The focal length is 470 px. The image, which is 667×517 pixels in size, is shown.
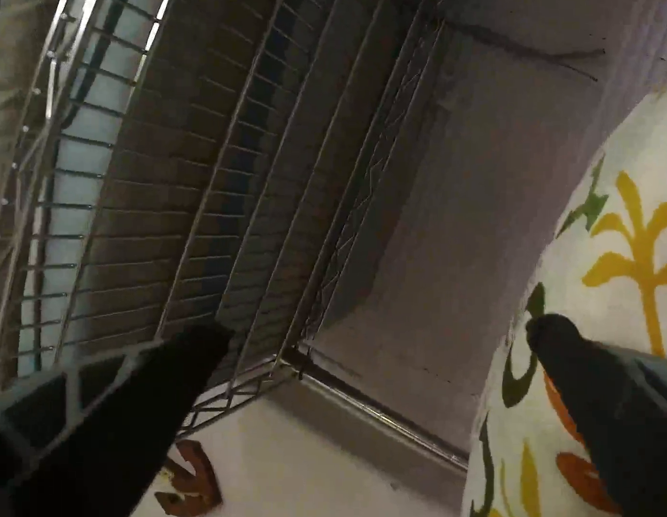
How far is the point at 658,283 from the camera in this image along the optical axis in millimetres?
147

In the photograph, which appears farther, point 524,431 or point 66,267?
point 66,267

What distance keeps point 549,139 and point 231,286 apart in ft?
1.663

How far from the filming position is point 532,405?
0.595 feet

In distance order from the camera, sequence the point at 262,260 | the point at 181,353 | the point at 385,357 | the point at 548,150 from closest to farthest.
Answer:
the point at 181,353
the point at 262,260
the point at 548,150
the point at 385,357

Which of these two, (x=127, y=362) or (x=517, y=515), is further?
(x=517, y=515)

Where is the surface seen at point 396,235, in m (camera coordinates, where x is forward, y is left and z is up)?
(0.771, -0.104, 0.036)

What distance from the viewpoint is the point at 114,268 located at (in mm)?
331

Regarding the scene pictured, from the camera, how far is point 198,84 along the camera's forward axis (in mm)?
317

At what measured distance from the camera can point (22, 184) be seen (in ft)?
0.811

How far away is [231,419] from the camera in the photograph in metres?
0.825

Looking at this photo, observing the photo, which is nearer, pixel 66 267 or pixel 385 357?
pixel 66 267

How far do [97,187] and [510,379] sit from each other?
0.258 meters

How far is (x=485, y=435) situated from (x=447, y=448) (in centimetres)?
39.0

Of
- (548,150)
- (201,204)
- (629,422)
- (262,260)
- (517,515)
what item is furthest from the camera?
(548,150)

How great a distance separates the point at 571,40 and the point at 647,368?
71.3 centimetres

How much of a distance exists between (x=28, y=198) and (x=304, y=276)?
39.4cm

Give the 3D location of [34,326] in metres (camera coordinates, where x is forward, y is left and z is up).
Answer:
(0.297, 0.191, -0.045)

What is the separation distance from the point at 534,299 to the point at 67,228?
269 millimetres

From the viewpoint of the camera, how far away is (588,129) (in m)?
0.632

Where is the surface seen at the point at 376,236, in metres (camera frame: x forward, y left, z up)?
(0.733, -0.067, 0.032)

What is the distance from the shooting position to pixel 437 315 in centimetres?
75.3

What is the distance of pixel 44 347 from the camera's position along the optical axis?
12.20 inches
